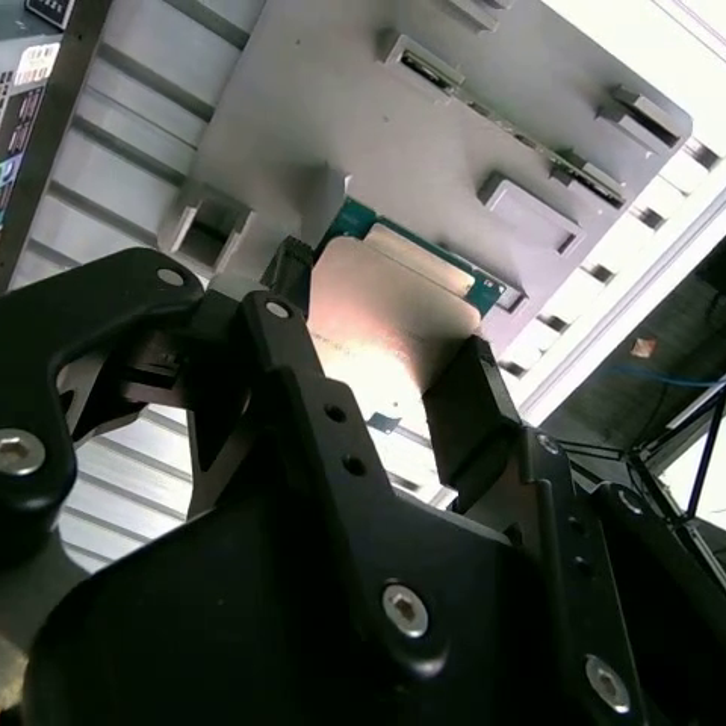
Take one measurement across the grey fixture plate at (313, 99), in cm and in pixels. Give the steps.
True size ≈ 21.6 cm
Opposite edges: (250, 39), (612, 222)
Size in the image = √((612 - 250)² + (222 - 39)²) = 406 px
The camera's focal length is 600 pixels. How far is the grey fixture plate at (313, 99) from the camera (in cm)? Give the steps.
Distance from the camera = focal length × true size / size in the image = 600 × 21.6 / 406 = 31.9 cm
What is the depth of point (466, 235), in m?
0.34
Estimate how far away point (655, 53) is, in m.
0.29
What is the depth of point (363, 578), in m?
0.07
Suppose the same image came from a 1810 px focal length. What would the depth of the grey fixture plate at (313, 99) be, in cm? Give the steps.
Distance from the camera = focal length × true size / size in the image = 1810 × 21.6 / 406 = 96.3 cm
